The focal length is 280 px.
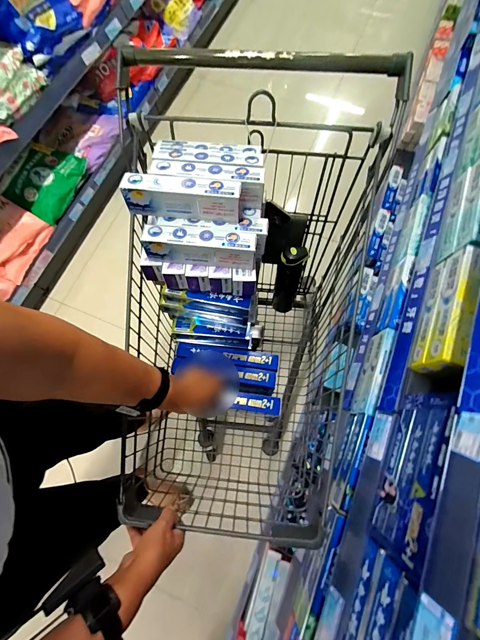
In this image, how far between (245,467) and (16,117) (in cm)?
133.9

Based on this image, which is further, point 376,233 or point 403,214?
point 376,233

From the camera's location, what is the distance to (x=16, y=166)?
1131mm

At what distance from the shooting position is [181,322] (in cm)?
65.6

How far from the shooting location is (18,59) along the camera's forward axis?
2.962ft

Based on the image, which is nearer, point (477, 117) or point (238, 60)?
point (238, 60)

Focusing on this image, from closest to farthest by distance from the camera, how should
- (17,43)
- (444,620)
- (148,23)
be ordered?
1. (444,620)
2. (17,43)
3. (148,23)

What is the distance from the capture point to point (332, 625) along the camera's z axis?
0.449 meters

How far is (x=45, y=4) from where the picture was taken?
3.075ft

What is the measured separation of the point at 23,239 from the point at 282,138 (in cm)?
112.0

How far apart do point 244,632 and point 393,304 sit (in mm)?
962

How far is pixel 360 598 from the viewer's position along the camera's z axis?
0.422 meters

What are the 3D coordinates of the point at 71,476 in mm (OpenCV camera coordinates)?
(-390, 363, 655)

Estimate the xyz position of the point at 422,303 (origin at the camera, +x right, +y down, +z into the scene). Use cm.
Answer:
(37.4, -3.4, 58.1)

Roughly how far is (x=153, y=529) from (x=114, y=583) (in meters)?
0.076

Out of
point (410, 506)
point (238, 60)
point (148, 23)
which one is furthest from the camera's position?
point (148, 23)

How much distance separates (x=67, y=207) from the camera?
3.985 feet

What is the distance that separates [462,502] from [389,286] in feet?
2.049

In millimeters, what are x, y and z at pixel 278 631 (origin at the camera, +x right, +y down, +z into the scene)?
(86, 696, 632)

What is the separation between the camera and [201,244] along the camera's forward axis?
488 millimetres

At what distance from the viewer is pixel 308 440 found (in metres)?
0.886

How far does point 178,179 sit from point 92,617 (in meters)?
0.595

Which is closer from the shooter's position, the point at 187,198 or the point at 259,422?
the point at 187,198
